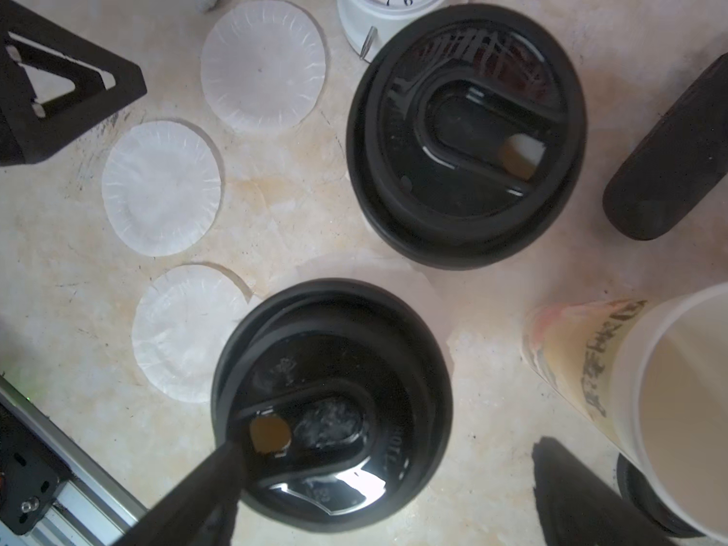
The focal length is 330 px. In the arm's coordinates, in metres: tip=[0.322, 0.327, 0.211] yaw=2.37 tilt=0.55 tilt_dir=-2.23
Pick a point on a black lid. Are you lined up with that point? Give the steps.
Black lid: at (333, 402)
Where the gripper would land: (388, 450)
Error right in the picture: about -0.019 m
Error up in the picture: about 0.014 m
Picture right, in the arm's axes = (cos(yaw), sin(yaw)) = (cos(2.37), sin(2.37)) = (-0.717, 0.697)
Picture up, in the arm's axes = (-sin(yaw), cos(yaw)) = (-0.697, -0.717)
Move = error right * picture right + error up * picture up = -0.019 * (-0.717, 0.697) + 0.014 * (-0.697, -0.717) = (0.004, -0.023) m
Target = tip + move = (0.322, 0.327) + (0.004, -0.023) = (0.326, 0.304) m
Length of the move = sqrt(0.004^2 + (-0.023)^2) = 0.023 m
Lined up (within 0.02 m)? 0.023 >= 0.02, so no
